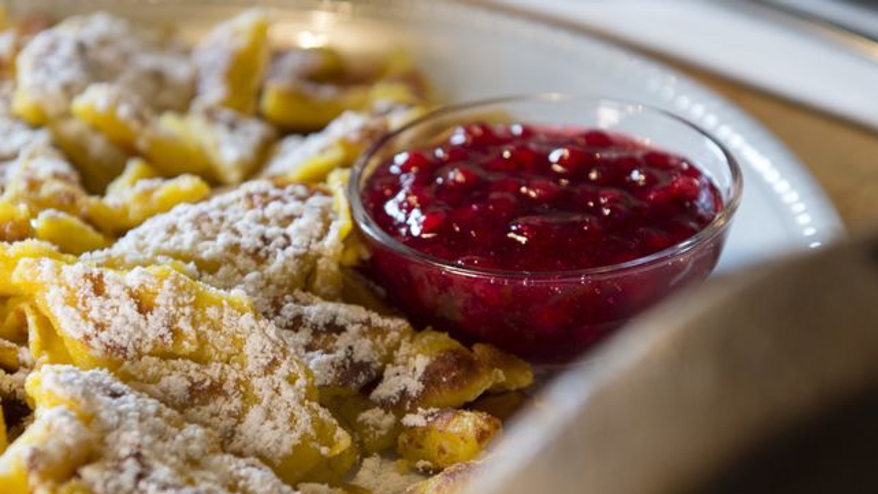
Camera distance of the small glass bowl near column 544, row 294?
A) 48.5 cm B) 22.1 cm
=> A)
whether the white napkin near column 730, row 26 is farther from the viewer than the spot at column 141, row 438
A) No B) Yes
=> B)
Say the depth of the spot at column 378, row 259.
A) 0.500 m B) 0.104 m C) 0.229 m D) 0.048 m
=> A)
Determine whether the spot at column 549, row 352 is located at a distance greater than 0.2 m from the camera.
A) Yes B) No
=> A)
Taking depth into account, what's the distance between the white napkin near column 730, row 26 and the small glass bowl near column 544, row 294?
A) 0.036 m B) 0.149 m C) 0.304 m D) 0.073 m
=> B)
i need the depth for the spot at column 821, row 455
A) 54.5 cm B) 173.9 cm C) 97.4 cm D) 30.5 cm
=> D)
